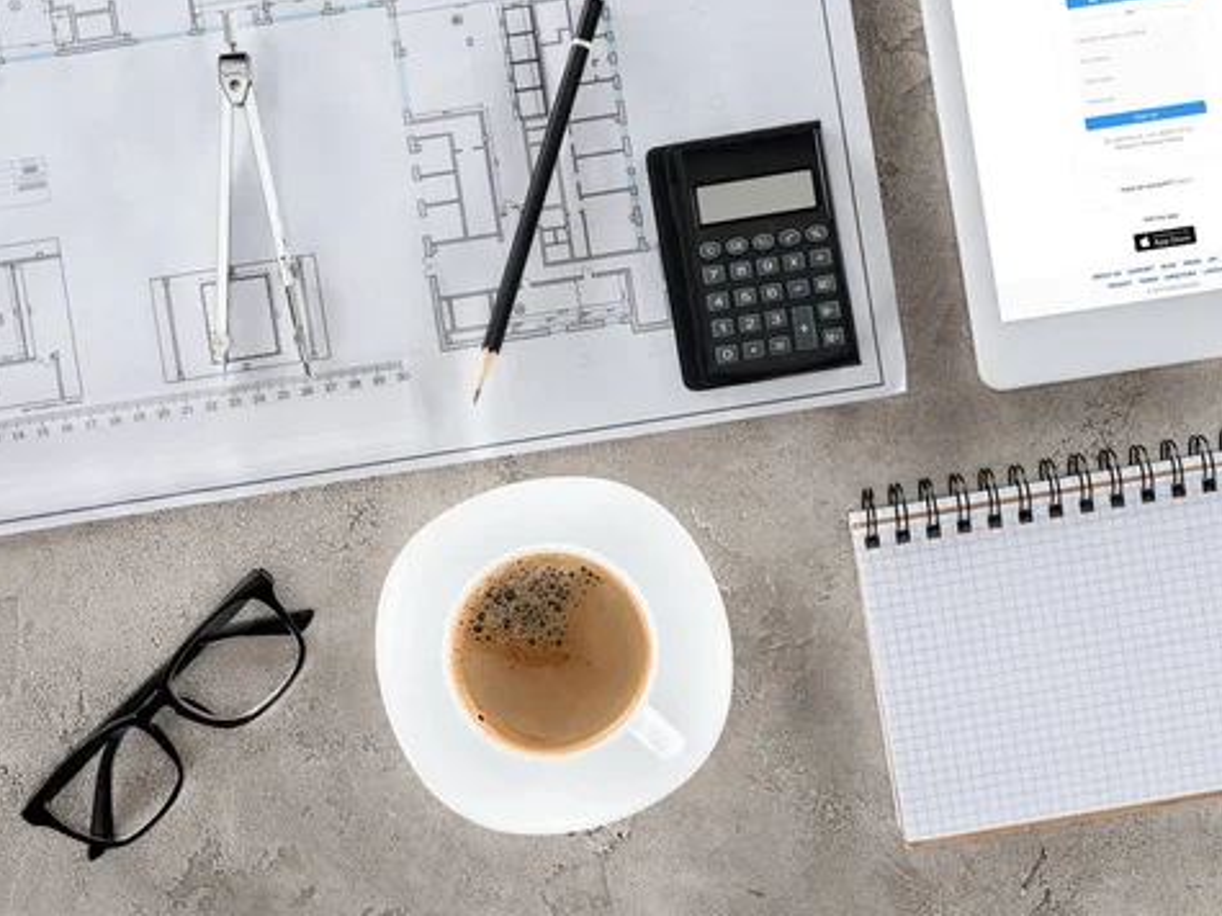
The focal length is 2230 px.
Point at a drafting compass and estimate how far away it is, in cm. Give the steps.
Pixel: (263, 168)
Edges: (227, 14), (304, 374)
Size in the image = √((304 - 227)² + (374 - 14)²) = 368 px
Real size ≈ 15.7 cm
Depth = focal length · real size / size in the image = 2230 · 15.7 / 368 = 95.1 cm
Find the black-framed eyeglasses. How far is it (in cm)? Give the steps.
Pixel: (194, 693)
Edges: (60, 832), (284, 608)
Size in the image = √((284 - 60)² + (832 - 608)²) = 317 px
Real size ≈ 13.9 cm
Depth = focal length · real size / size in the image = 2230 · 13.9 / 317 = 97.8 cm
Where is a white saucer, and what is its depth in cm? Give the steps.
Pixel: (595, 770)
Edges: (430, 788), (677, 521)
Size in the image = √((677 - 430)² + (788 - 521)²) = 364 px
Real size ≈ 15.3 cm
Depth = focal length · real size / size in the image = 2230 · 15.3 / 364 = 93.7 cm
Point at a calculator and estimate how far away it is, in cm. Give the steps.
Pixel: (752, 258)
Edges: (731, 137), (773, 379)
Size in the image = √((773 - 731)² + (379 - 137)²) = 246 px
Real size ≈ 10.4 cm
Depth = focal length · real size / size in the image = 2230 · 10.4 / 246 = 94.3 cm
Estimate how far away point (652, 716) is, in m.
0.925
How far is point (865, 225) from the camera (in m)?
0.965
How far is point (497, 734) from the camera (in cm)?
92.0
